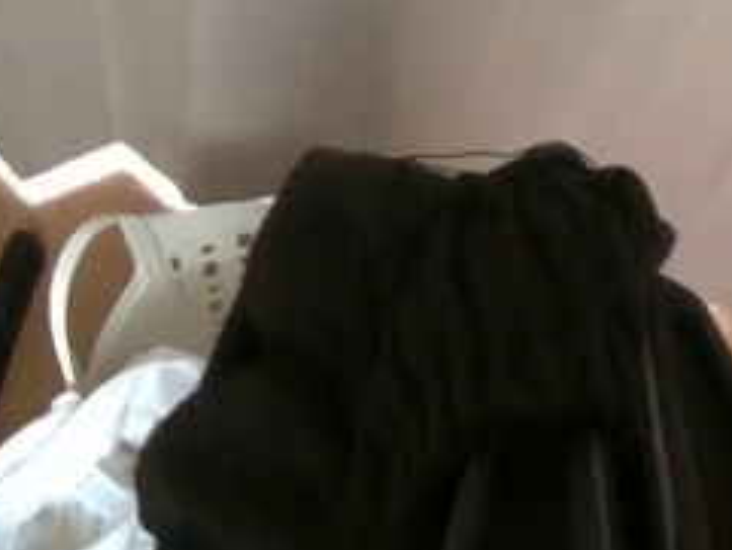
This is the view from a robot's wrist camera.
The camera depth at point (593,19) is 91.5 centimetres.
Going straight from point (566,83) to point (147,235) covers 43.3 centimetres.
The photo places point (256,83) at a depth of 109.8 centimetres.
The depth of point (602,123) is 104.1 centimetres.
